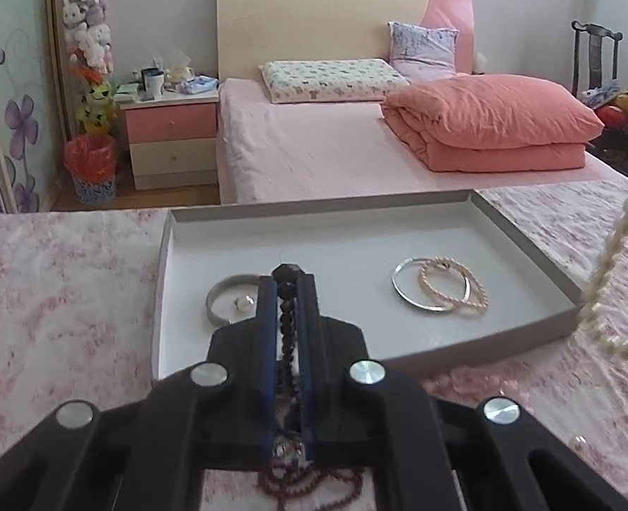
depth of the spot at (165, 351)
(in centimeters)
29.0 cm

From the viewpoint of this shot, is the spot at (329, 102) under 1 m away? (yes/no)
no

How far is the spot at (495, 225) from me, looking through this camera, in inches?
16.6 in

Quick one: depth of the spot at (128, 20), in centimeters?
182.4 cm

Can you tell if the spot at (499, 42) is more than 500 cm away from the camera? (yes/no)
no

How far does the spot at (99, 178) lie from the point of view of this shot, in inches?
71.0 in

